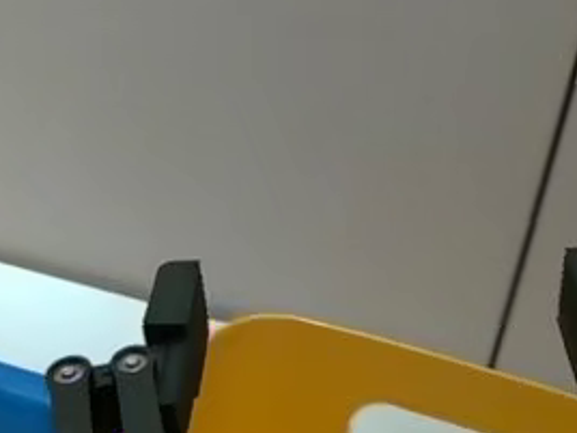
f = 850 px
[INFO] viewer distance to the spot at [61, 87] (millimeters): 458
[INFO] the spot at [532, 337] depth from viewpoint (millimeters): 458
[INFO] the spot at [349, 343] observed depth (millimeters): 306
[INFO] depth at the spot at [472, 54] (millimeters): 390
